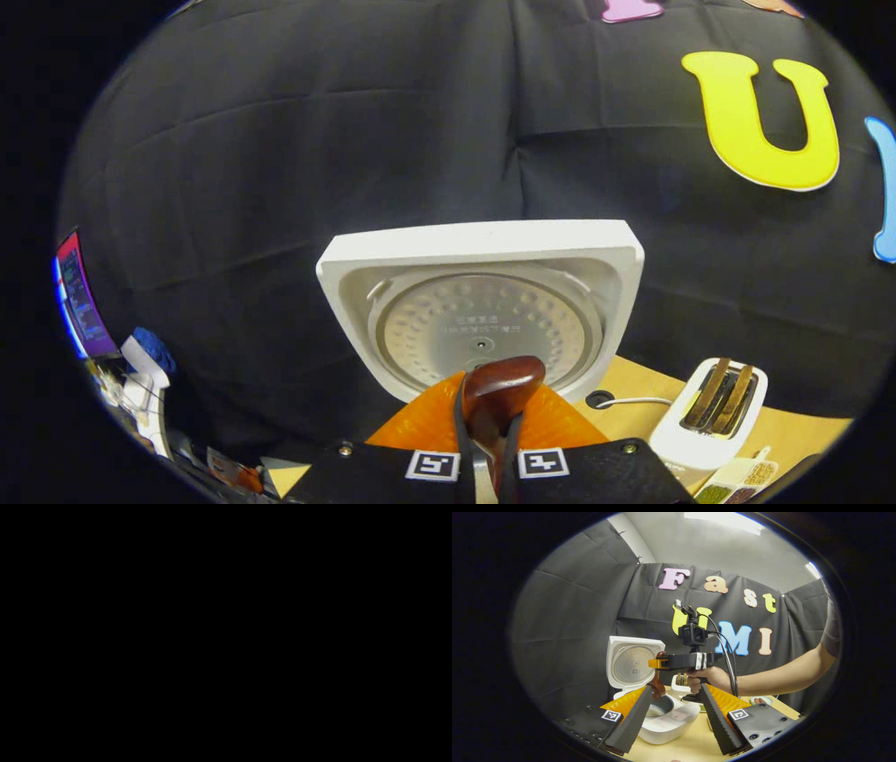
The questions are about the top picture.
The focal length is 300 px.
**What distance separates the tabletop at pixel column 628, row 381 from the camera in centimeters? Leave out the unit.**
52.7

**What distance separates the surface at column 458, row 266 from the camera in centimeters? Leave out the unit.**
19.3

**What distance separates the surface at column 453, row 146 from the camera in centimeters? Leave out the unit.**
71.0

**What distance separates the surface at column 247, row 184 from the camera in centimeters? Leave out the unit.**
64.4

